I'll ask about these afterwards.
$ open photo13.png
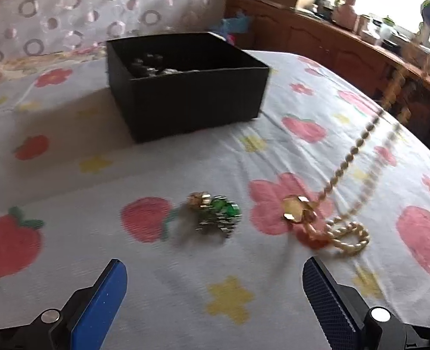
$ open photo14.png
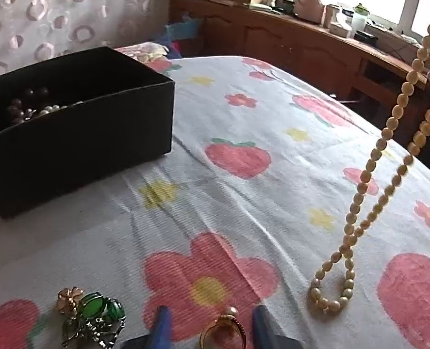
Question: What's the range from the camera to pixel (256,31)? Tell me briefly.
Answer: Close to 59.5 inches.

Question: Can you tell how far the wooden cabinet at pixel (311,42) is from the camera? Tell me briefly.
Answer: That's 50.2 inches.

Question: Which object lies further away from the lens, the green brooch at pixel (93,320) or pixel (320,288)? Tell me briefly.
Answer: That would be pixel (320,288).

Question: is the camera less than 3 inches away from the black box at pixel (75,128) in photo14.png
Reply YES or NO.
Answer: NO

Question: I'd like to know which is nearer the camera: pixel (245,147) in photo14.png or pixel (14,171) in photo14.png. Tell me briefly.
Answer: Pixel (14,171) in photo14.png, by the look of it.

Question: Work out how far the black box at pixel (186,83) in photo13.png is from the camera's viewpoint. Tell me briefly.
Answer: About 7.6 inches from the camera.

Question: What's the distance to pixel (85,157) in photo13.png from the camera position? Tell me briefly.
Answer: I'd estimate 7.5 inches.

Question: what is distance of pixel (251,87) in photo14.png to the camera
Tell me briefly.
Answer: Looks like 13.6 inches.

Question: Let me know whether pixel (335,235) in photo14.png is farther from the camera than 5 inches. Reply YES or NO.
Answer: YES

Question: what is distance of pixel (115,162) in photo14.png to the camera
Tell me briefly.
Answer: 7.3 inches or so.

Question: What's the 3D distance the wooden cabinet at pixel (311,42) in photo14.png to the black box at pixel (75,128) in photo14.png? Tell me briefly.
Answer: About 54.5 inches.

